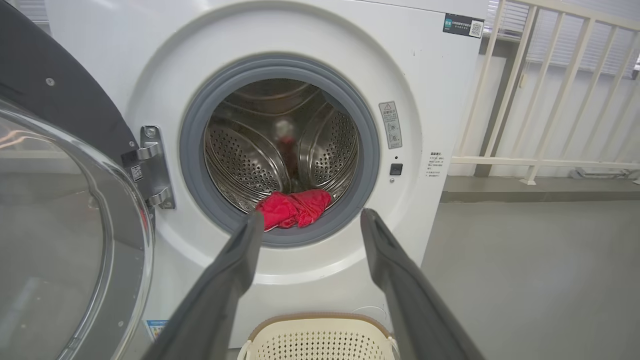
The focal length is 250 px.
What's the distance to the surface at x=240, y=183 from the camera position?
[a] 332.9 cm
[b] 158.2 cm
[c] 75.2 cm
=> [c]
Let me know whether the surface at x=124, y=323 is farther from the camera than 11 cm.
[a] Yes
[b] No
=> [a]
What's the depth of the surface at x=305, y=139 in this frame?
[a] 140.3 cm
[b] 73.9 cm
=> [b]
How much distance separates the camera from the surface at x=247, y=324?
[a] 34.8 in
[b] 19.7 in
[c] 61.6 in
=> [b]
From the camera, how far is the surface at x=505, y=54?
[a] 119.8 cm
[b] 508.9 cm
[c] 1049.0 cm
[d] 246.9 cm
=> [a]
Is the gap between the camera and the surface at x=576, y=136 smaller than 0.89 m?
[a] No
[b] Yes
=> [a]
